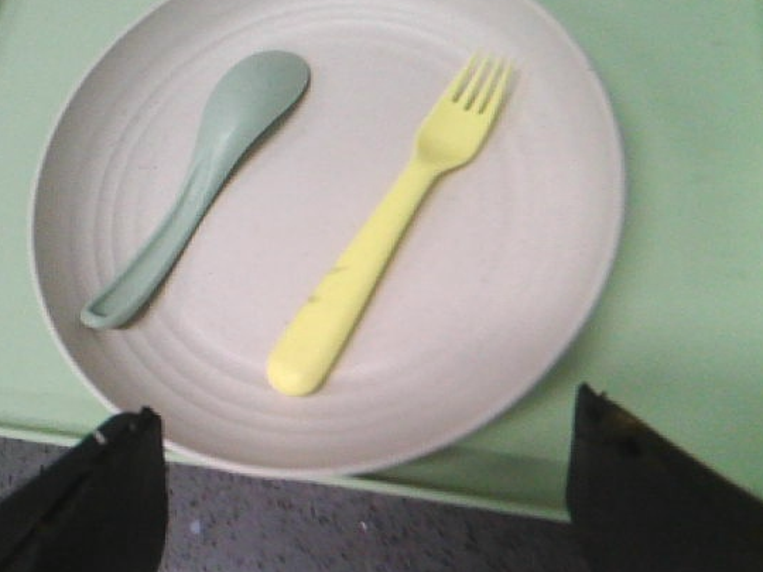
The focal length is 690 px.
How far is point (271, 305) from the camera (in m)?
0.273
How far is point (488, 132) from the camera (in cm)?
28.8
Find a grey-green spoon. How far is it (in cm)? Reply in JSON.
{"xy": [199, 187], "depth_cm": 28.9}
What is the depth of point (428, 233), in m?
0.274
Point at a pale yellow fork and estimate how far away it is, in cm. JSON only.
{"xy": [382, 249], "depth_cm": 26.5}
